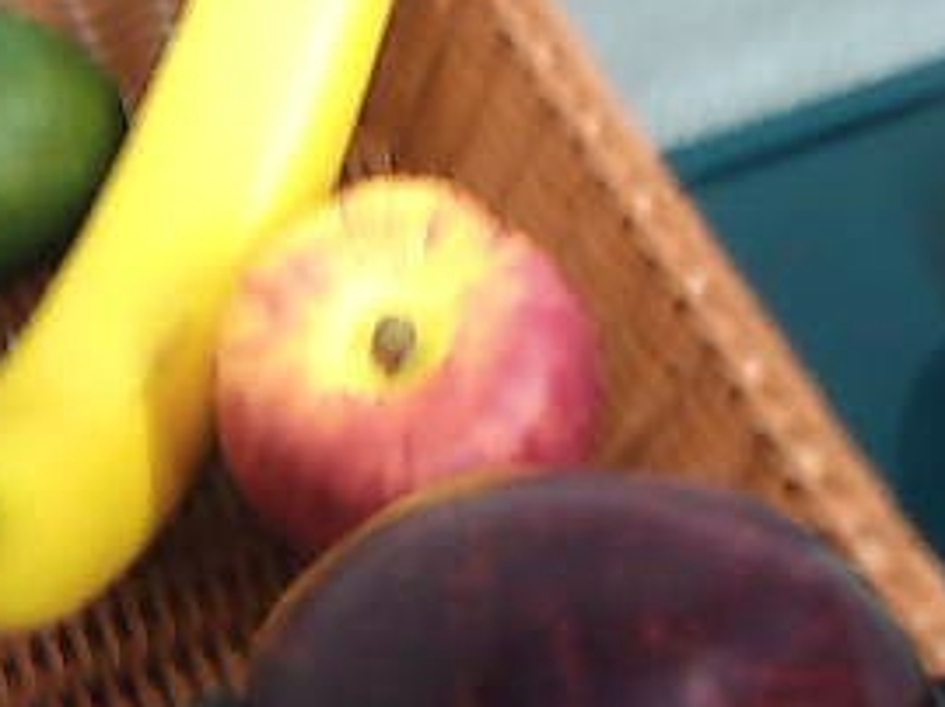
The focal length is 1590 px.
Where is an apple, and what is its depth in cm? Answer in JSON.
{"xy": [407, 348], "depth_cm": 26.8}
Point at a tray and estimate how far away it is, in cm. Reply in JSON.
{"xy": [873, 208], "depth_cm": 38.6}
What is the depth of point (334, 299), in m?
0.271
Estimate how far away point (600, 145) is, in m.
0.311
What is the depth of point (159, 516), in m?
0.287
